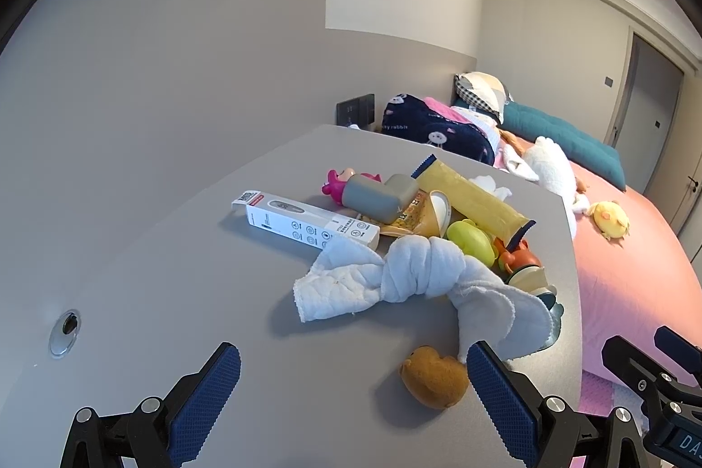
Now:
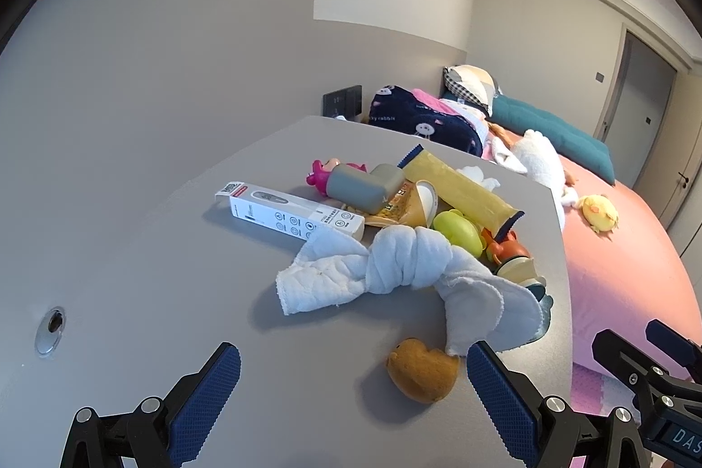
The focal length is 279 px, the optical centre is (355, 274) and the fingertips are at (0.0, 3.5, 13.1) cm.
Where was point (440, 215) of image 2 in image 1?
[453, 225]
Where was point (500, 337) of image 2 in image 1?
[511, 345]
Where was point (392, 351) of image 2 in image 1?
[406, 358]
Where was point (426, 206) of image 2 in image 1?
[439, 216]
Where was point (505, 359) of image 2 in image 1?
[514, 366]
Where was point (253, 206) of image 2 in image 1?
[270, 214]
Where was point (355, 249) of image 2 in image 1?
[371, 258]
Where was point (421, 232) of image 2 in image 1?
[435, 242]
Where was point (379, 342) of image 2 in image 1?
[393, 349]
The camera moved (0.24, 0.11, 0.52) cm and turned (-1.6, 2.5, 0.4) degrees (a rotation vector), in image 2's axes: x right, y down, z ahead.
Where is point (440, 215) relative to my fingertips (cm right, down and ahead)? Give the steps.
Same point in image 1: (453, 225)
Lens distortion: small
With the camera's turn undone = (453, 225) rotated by (1.6, -2.5, -0.4) degrees = (440, 217)
Parallax in y = 217 − 215 = 2 px, too small to triangulate
Estimated depth ≈ 24.6 cm
Right of the camera ≈ 7.8 cm
Down from the camera ≈ -5.4 cm
Offset = (right, down, depth) − fingertips = (7.8, -5.4, 24.6) − (0.0, 3.5, 13.1) = (7.8, -8.9, 11.5) cm
Between the fingers? no
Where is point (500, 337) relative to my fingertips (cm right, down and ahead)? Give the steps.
Same point in image 1: (511, 345)
Lens distortion: too large to triangulate
Estimated depth ≈ 18.2 cm
Right of the camera ≈ 10.6 cm
Down from the camera ≈ 4.7 cm
Offset = (right, down, depth) − fingertips = (10.6, 4.7, 18.2) − (0.0, 3.5, 13.1) = (10.6, 1.2, 5.1) cm
Between the fingers? no
